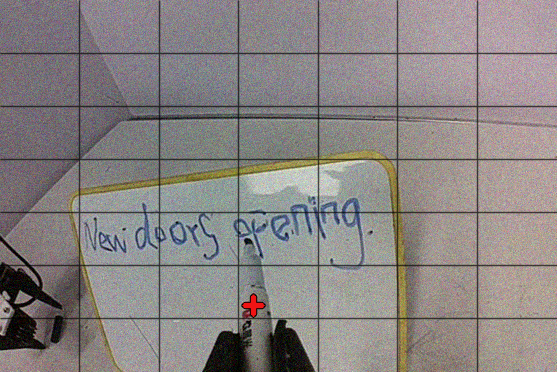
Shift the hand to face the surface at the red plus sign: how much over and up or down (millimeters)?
3 millimeters left, 6 millimeters up
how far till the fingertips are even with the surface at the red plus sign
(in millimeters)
about 11 millimeters
